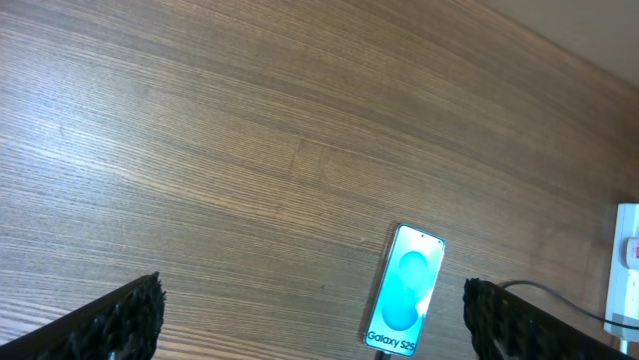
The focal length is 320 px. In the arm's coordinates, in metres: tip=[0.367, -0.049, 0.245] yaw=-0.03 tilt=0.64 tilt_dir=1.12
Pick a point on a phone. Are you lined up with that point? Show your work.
Phone: pixel (415, 255)
Where the gripper would land if lowered vertically: (246, 241)
Error right in the picture ≈ 0.202 m
Error up in the picture ≈ -0.018 m
Picture right, in the arm's axes = (cos(yaw), sin(yaw)) = (cos(-0.03), sin(-0.03)) = (1.000, -0.030)
Picture up, in the arm's axes = (-sin(yaw), cos(yaw)) = (0.030, 1.000)
Move = error right × picture right + error up × picture up = 0.202 × (1.000, -0.030) + (-0.018) × (0.030, 1.000) = (0.201, -0.024) m
New position = tip + move = (0.367, -0.049) + (0.201, -0.024) = (0.568, -0.073) m
Distance to move = √(0.201² + (-0.024)²) = 0.202 m
Lined up (within 0.02 m)? 0.202 ≥ 0.02, so no
